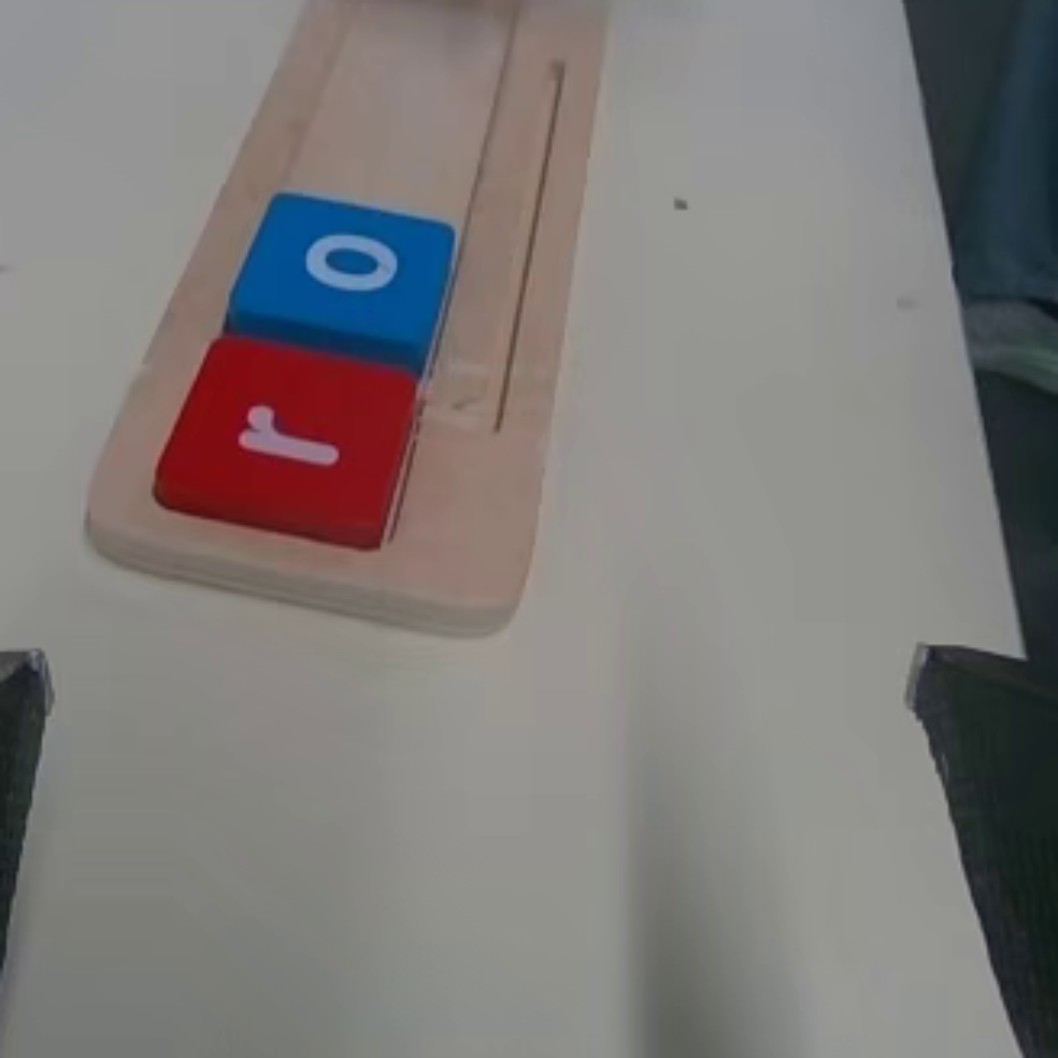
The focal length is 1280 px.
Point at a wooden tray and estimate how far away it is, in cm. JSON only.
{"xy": [433, 95], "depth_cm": 25.9}
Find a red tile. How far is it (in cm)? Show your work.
Position in the image: (291, 440)
Endpoints: (177, 418), (405, 464)
Apparent size = √((405 - 177)² + (464 - 418)²) = 233 px
Real size ≈ 3.4 cm
Depth = focal length × real size / apparent size = 1280 × 3.4 / 233 = 18.7 cm
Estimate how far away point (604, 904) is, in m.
0.155
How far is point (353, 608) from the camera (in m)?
0.178
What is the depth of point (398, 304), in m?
0.205
